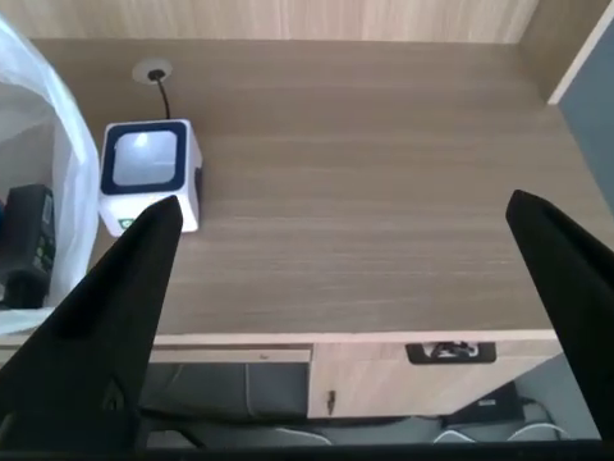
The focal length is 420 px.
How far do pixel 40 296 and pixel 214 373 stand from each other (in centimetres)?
74.7

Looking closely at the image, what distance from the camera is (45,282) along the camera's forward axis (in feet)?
1.259

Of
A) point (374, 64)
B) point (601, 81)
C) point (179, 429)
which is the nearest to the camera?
point (374, 64)

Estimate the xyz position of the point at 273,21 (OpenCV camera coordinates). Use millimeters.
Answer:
(-51, -321, 637)

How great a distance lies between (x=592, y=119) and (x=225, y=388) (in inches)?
72.22

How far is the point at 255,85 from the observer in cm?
60.0

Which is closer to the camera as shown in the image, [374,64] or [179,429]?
[374,64]

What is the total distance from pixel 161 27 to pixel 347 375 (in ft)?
1.961

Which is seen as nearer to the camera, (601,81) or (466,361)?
(466,361)

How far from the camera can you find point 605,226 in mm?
493

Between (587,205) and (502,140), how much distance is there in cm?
13.2

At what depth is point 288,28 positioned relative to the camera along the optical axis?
0.647 metres

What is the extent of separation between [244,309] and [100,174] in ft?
0.635

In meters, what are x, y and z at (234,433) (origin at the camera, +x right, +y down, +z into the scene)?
(-0.169, 0.477, 0.983)

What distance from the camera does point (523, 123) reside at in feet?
1.897

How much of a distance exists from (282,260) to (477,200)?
9.70 inches

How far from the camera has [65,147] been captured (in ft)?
1.428

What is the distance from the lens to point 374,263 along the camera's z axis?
0.446m

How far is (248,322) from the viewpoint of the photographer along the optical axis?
1.330ft

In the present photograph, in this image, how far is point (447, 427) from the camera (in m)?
1.010

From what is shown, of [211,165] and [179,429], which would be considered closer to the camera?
[211,165]

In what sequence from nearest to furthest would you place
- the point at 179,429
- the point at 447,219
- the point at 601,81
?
1. the point at 447,219
2. the point at 179,429
3. the point at 601,81

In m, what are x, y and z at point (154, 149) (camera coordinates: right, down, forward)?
(-0.161, -0.086, 0.441)
